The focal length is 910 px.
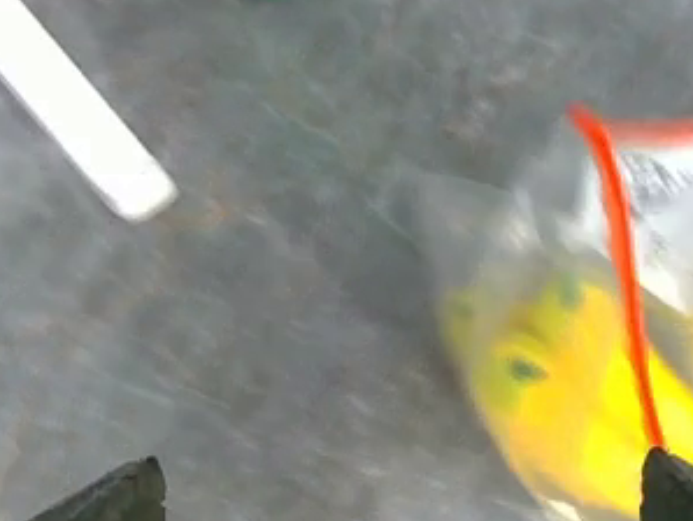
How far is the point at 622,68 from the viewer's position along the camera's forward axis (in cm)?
50.8

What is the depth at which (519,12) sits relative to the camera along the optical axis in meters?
0.510

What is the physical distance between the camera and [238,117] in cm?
47.8

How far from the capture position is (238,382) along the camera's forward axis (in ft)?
1.457

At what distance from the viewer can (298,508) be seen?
431mm

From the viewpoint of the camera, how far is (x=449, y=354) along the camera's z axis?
0.458 meters

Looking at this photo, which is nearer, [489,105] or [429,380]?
[429,380]

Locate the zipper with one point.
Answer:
(619, 245)

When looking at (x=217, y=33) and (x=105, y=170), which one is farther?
(x=217, y=33)

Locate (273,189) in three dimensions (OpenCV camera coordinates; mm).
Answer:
(-36, -35, 471)

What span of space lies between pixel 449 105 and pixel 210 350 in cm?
17.9

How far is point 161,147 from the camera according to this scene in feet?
1.544

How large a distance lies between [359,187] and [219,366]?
0.116m

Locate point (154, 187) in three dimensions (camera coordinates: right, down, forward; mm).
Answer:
(-89, -33, 440)

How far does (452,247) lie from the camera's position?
0.472m

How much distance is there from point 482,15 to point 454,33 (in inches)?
0.78

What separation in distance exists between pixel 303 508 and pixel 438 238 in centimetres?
15.2
